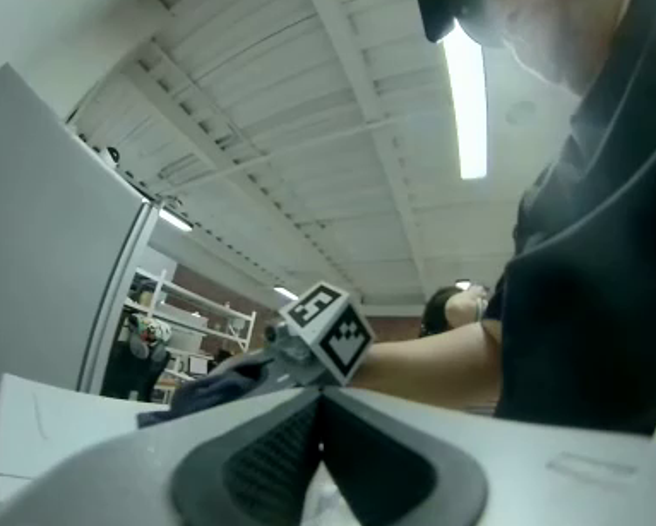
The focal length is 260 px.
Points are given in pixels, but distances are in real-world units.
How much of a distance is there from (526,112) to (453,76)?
0.526 meters

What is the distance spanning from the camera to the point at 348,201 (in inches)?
109.87

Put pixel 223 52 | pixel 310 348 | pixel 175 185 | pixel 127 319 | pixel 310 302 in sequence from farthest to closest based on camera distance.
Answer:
pixel 175 185 > pixel 127 319 > pixel 223 52 > pixel 310 302 > pixel 310 348

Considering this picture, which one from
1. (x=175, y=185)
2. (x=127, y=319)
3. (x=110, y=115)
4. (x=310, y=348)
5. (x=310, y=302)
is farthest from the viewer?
(x=175, y=185)

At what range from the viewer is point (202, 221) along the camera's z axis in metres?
3.468

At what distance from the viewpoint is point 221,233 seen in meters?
3.718

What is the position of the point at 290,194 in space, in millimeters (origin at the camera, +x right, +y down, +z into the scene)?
(-415, -770, 2817)

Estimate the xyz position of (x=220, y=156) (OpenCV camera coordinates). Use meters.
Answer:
(-1.020, -1.024, 2.247)

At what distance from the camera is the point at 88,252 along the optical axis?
47.1 centimetres

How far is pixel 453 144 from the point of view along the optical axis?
1.916 meters

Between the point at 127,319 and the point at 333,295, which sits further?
the point at 127,319

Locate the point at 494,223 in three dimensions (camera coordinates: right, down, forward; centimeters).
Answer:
(192.2, -45.0, 273.8)

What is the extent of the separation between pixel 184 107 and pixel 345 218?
208.1cm

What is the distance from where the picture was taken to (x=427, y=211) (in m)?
2.767

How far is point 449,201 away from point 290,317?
273.5 cm

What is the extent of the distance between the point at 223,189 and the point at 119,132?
4.314ft

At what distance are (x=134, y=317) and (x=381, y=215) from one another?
262.9cm

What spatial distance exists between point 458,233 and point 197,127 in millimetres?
3073

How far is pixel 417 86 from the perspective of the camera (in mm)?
1527

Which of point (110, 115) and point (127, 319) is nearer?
point (127, 319)

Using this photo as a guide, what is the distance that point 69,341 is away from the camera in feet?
1.371

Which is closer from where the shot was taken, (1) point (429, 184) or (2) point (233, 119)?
(2) point (233, 119)

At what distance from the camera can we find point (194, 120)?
1.951 meters
